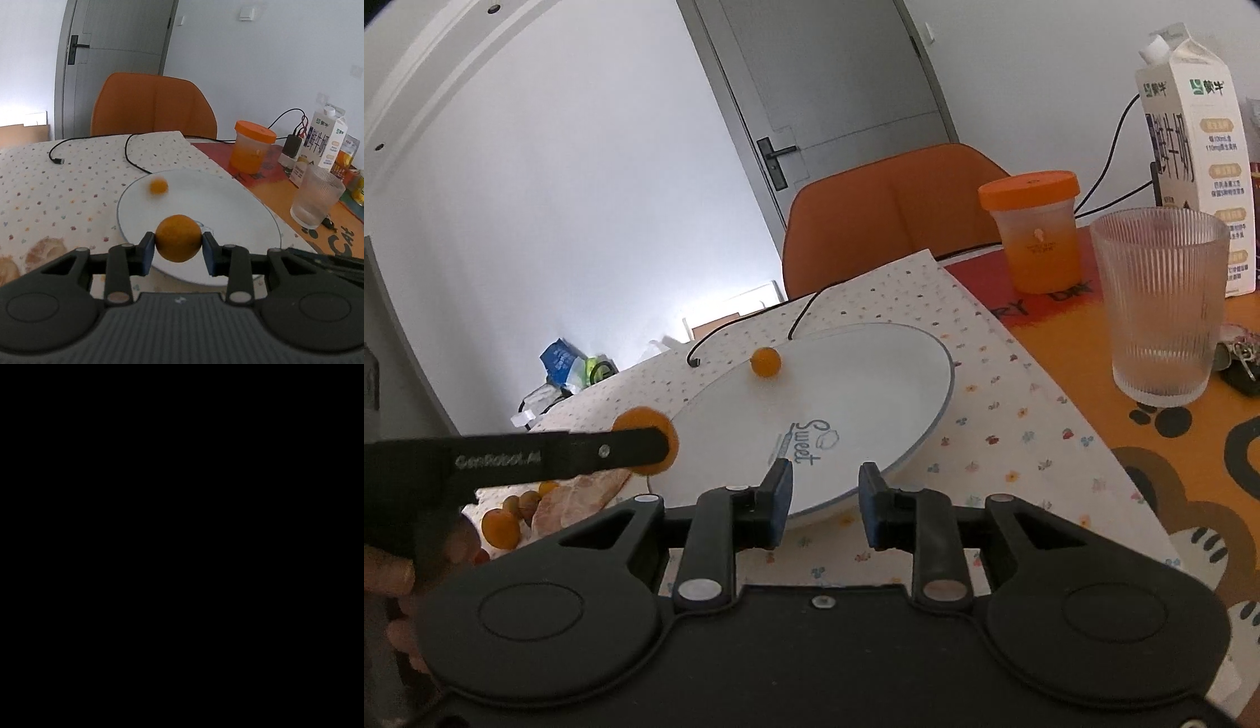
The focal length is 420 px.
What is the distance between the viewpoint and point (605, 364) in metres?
1.856

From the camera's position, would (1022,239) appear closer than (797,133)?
Yes

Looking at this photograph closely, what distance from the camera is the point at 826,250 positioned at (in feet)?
2.344

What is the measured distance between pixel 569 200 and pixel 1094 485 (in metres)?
2.093

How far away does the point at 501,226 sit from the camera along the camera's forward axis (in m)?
1.571

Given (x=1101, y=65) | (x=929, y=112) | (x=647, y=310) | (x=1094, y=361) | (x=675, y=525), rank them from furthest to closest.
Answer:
(x=647, y=310) > (x=929, y=112) > (x=1101, y=65) > (x=1094, y=361) > (x=675, y=525)

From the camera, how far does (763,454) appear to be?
0.281 meters

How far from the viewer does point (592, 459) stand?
5.73 inches

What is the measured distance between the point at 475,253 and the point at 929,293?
7.856 feet

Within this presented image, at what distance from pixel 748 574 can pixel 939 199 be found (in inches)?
27.67

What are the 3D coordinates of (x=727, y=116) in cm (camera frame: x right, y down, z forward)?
(-39.1, -103.6, 143.8)

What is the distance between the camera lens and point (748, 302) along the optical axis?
1.802 metres

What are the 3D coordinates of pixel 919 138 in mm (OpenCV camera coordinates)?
(382, -952, 1487)

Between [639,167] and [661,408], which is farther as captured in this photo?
[639,167]

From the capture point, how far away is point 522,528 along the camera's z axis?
12.08 inches

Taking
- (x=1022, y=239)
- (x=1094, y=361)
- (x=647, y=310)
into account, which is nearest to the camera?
(x=1094, y=361)

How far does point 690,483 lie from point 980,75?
1.404 meters

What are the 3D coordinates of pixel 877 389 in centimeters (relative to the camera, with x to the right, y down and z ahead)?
(3.7, 1.2, 29.0)

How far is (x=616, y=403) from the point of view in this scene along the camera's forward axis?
502 millimetres

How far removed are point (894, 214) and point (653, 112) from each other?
1358mm

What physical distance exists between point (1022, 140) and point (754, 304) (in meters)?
1.263

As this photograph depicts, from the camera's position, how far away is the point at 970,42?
957mm

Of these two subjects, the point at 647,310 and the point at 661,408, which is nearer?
the point at 661,408
